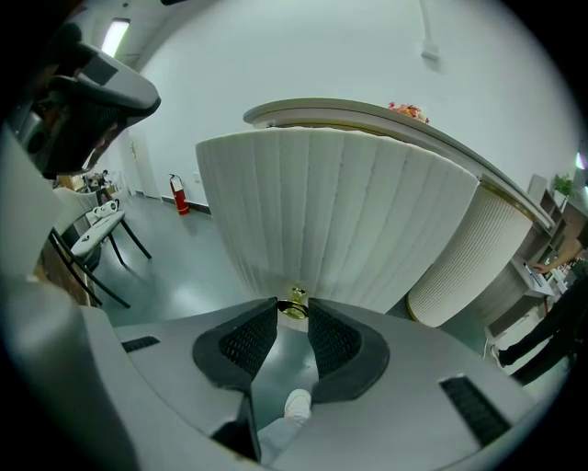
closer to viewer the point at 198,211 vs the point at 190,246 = the point at 190,246
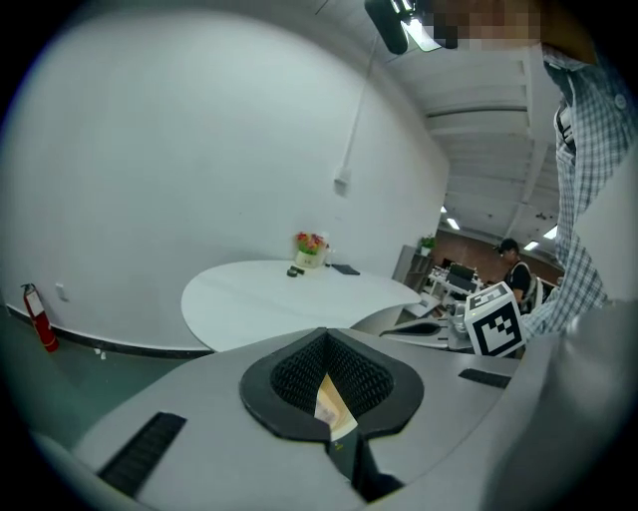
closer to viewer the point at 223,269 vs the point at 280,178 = the point at 223,269
